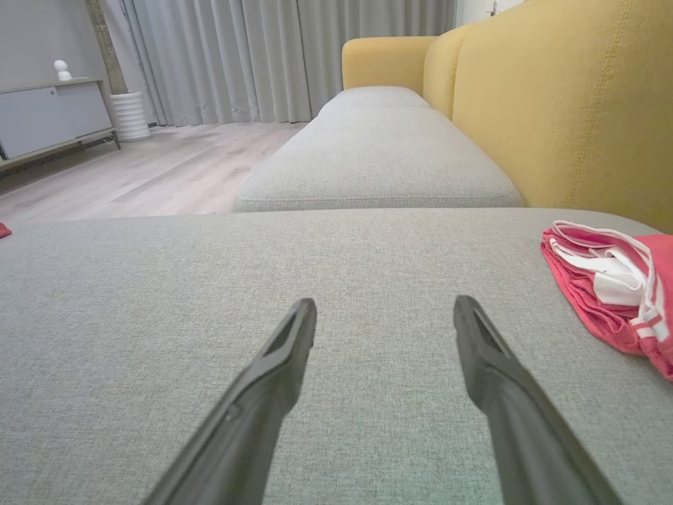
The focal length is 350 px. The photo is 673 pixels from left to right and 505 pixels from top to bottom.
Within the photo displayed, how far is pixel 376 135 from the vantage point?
91.8 cm

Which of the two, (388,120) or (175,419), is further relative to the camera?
(388,120)

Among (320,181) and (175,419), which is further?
(320,181)

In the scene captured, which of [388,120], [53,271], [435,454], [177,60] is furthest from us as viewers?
[177,60]

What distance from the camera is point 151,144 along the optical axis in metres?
3.00

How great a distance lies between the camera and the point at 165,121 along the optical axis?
3.83 meters

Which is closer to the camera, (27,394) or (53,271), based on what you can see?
(27,394)

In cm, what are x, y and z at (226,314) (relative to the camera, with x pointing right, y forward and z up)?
(-8.0, 26.2, -4.6)

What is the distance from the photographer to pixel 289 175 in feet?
2.28

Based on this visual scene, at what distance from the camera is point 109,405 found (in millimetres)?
204

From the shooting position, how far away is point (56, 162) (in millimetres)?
2647

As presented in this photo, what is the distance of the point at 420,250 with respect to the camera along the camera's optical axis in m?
0.33

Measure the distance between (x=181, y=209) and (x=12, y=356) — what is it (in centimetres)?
147.8

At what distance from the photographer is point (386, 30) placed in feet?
10.60

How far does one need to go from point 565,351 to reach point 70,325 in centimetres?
34.9

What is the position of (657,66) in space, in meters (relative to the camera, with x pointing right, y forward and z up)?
(0.436, 0.425, 0.257)

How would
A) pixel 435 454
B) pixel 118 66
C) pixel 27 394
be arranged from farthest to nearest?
1. pixel 118 66
2. pixel 27 394
3. pixel 435 454

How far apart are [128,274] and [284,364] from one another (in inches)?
11.65

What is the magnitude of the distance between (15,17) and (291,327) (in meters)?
3.44

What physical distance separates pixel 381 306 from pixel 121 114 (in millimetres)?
3436

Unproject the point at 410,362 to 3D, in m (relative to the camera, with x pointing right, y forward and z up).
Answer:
(0.046, 0.208, -0.069)

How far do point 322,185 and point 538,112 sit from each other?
16.56 inches

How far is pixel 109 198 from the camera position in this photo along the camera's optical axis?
181.8 centimetres
